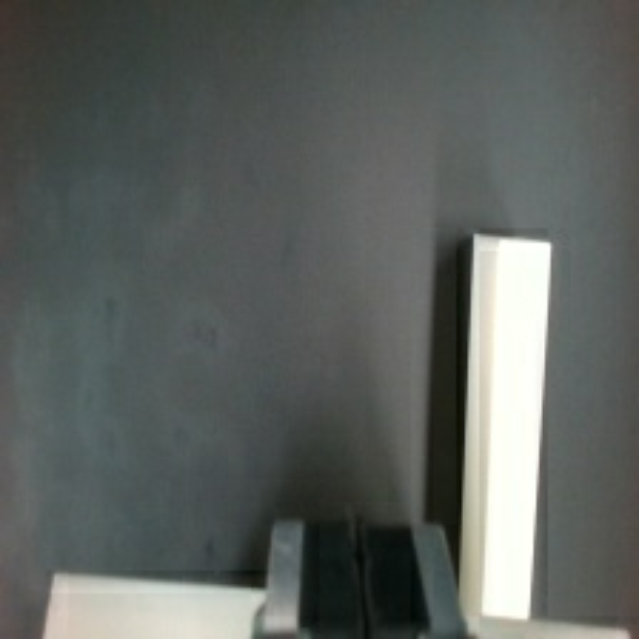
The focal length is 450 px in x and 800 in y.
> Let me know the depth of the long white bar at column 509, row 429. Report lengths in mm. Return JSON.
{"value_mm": 186}
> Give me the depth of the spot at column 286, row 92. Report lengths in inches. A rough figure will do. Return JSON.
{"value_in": 8}
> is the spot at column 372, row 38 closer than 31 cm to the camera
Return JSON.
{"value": true}
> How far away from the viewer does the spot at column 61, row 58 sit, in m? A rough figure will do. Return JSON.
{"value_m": 0.20}
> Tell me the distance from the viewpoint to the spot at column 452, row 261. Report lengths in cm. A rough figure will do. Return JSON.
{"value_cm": 21}
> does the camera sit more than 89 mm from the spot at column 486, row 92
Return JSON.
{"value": true}
